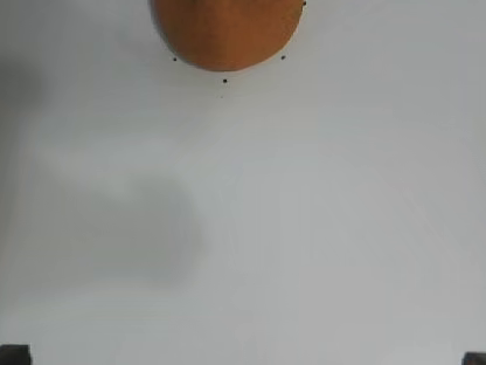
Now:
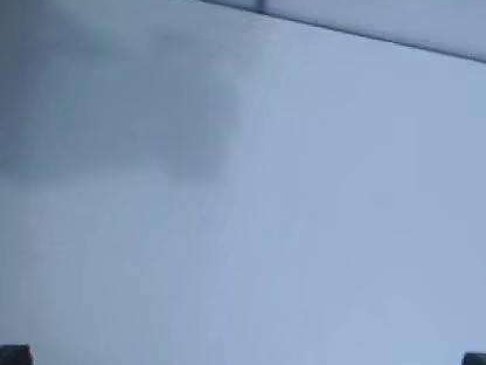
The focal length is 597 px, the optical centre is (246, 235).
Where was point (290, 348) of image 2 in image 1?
out of view
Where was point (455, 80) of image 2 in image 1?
out of view
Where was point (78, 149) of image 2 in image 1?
out of view
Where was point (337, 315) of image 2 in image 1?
out of view
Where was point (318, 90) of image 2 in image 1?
out of view
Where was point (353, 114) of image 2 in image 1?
out of view
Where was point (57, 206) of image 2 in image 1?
out of view
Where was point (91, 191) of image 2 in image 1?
out of view
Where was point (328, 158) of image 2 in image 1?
out of view
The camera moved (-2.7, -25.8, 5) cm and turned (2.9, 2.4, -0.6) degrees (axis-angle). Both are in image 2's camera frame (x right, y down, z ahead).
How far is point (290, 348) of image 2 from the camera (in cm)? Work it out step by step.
Match in image 1: out of view, so can't triangulate
Depth ≈ 28.8 cm
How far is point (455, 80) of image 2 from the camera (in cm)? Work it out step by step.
Match in image 1: out of view, so can't triangulate
Depth ≈ 29.6 cm
